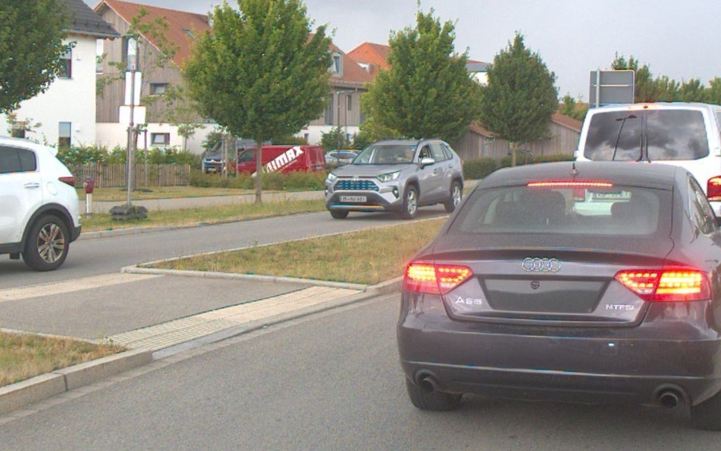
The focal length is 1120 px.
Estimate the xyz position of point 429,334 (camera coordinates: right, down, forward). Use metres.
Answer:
(0.35, 0.52, 5.74)

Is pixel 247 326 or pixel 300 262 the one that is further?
pixel 300 262

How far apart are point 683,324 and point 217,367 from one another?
3.67 m

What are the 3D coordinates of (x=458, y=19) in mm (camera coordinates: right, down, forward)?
(3879, -7763, 44061)

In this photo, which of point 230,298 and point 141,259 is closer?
point 230,298

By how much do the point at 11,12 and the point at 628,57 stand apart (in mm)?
59828

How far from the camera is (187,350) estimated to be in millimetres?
8718

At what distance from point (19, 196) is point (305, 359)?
656 cm

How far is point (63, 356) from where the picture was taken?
7.98 m

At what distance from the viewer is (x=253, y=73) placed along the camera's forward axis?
3197 cm

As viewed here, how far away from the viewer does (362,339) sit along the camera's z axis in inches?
362

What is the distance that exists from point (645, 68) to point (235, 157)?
36462 millimetres

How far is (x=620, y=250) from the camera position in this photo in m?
5.49

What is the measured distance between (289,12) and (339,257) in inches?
777

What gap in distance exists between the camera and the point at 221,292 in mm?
11844

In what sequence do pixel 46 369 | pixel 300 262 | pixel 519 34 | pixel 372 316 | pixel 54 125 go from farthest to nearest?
pixel 519 34, pixel 54 125, pixel 300 262, pixel 372 316, pixel 46 369

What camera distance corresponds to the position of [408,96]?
42877 mm

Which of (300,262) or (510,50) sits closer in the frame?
(300,262)

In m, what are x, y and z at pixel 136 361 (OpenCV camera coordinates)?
(-1.59, 0.92, 7.94)

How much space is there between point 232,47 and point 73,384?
26.1 meters

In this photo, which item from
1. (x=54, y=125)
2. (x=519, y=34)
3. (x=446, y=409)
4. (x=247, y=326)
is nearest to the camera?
(x=446, y=409)

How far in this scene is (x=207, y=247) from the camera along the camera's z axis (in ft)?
57.4

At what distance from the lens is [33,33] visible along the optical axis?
22.4 metres
